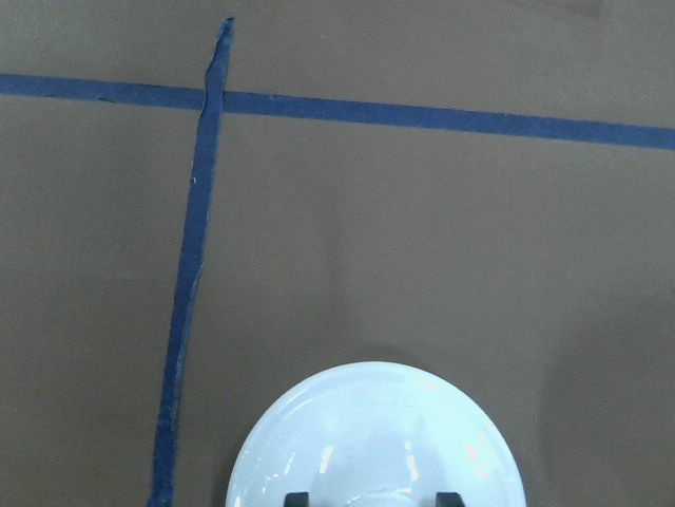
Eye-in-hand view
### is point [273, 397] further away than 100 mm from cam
yes

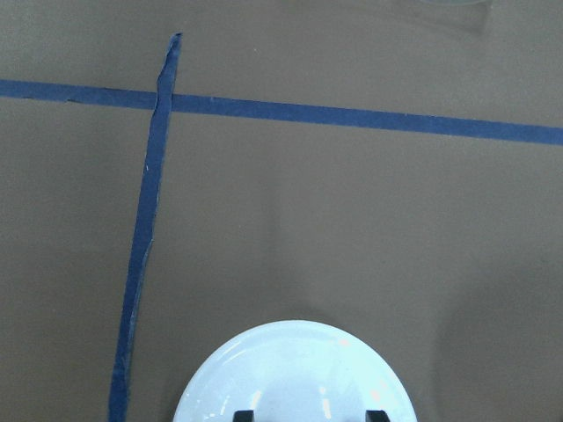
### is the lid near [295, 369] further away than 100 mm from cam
yes

